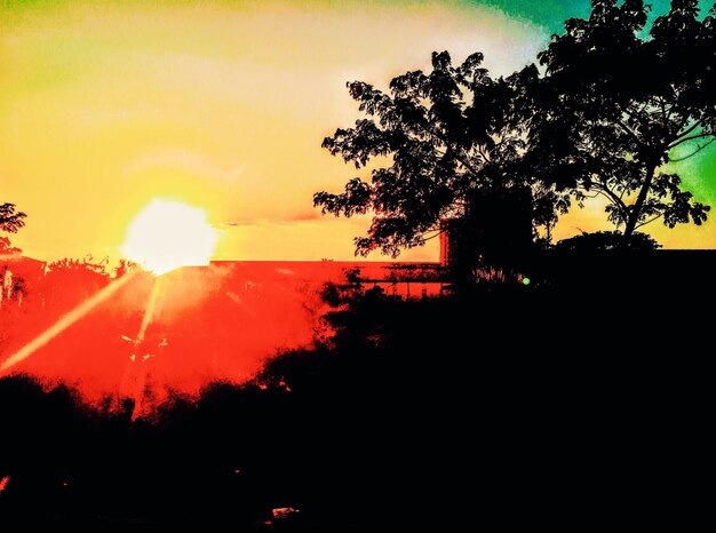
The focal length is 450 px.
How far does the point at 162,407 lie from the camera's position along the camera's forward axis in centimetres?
596

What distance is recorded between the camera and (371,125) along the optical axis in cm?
1738

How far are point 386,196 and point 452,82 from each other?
4801 millimetres

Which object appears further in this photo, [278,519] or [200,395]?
[200,395]

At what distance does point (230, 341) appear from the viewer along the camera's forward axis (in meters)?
7.11

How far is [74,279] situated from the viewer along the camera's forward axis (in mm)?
7473

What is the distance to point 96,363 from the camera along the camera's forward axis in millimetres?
6180

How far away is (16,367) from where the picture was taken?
602cm

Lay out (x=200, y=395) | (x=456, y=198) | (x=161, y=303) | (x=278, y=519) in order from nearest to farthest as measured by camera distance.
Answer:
(x=278, y=519) < (x=200, y=395) < (x=161, y=303) < (x=456, y=198)

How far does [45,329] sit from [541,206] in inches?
588

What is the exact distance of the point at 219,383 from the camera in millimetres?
6301

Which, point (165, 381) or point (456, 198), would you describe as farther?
point (456, 198)

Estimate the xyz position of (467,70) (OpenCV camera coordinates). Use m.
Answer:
(4.06, -7.28, 16.59)

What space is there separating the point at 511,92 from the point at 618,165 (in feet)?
15.6

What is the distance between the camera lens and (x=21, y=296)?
704 cm

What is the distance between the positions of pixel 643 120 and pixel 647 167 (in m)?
1.77

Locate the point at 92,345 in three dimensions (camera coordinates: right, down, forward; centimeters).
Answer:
(-380, 114, 639)

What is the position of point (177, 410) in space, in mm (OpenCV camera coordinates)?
(-2404, 1916, 5965)

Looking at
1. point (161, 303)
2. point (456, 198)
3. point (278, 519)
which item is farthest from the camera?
point (456, 198)

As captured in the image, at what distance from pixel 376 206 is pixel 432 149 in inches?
121

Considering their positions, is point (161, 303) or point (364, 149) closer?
point (161, 303)

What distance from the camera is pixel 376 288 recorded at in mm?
8438

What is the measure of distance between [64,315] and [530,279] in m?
8.72
